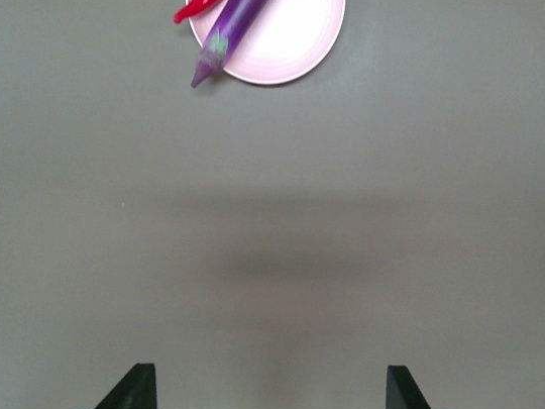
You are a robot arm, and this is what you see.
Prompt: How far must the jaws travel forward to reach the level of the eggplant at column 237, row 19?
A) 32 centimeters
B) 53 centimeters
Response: A)

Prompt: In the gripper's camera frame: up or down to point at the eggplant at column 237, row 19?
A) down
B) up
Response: B)

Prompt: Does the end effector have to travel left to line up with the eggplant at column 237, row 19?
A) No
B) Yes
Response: B)

